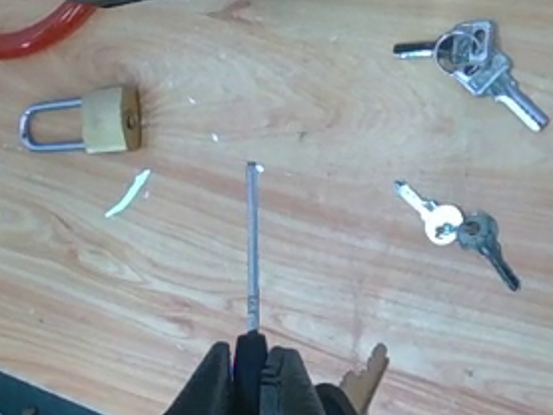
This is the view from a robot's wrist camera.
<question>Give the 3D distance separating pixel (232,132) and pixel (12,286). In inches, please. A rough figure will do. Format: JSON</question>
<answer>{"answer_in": 6}</answer>
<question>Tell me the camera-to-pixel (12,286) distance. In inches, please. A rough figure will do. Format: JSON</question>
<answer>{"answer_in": 18}</answer>
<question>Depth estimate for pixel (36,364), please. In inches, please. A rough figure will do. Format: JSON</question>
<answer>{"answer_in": 17}</answer>
